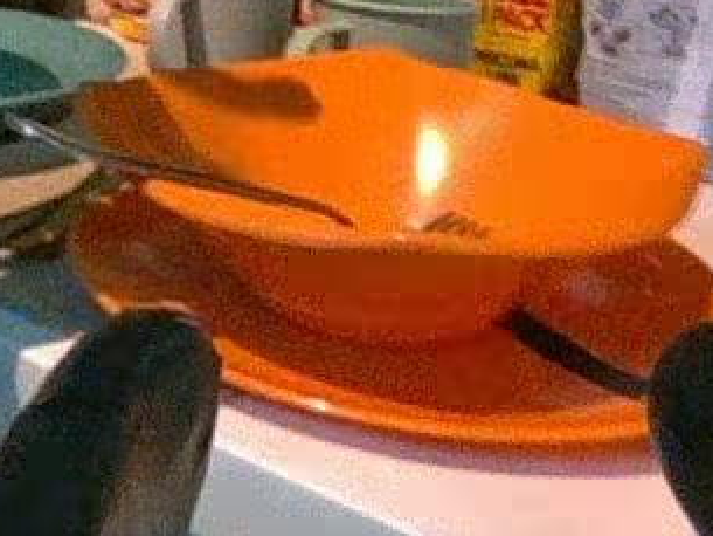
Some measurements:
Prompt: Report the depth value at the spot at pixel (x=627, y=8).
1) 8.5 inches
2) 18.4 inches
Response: 2

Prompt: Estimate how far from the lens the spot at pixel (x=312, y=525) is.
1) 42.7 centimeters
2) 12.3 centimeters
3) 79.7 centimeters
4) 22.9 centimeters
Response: 4

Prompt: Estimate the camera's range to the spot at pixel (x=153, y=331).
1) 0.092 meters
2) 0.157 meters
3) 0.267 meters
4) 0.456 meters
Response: 1

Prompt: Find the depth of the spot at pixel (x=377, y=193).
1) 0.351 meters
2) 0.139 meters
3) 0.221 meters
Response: 1

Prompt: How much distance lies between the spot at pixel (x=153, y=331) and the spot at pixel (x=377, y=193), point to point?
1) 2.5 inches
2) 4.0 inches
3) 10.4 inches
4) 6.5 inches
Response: 3

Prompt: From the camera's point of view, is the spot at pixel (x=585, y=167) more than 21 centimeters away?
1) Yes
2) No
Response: 1

